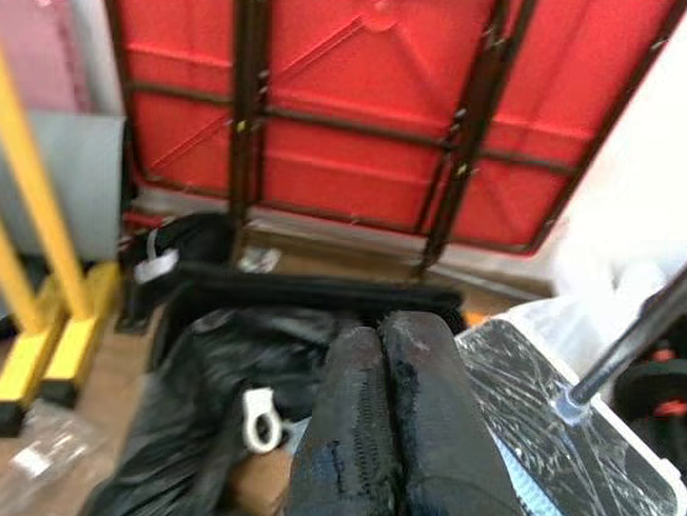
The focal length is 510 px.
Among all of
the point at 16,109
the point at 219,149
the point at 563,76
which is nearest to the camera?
the point at 16,109

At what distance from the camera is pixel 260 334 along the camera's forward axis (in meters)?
0.79

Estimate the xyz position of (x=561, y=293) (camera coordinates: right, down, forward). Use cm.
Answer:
(45.5, 7.5, 102.5)

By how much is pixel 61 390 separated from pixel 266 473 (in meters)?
0.41

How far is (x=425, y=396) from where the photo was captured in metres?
0.07

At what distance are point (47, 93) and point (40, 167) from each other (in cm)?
24.3

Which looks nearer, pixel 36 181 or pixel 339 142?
pixel 36 181

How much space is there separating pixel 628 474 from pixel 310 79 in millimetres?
711

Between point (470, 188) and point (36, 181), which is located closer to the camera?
point (36, 181)

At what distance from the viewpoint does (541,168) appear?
917 mm

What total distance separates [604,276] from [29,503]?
1.06m

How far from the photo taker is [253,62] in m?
0.78

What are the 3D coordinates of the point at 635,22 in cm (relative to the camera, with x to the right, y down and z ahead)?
(43.8, -35.2, 73.2)

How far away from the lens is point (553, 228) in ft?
3.44

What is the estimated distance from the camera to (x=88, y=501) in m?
0.80

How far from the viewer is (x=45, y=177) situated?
29.95 inches

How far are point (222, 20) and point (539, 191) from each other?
2.100 feet

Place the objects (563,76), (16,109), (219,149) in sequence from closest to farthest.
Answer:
(16,109) → (563,76) → (219,149)

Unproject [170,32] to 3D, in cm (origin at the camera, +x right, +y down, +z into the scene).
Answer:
(-28.1, -36.7, 82.2)

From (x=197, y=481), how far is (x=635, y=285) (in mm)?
835

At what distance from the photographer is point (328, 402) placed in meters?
0.07

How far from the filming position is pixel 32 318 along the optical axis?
90.4 cm
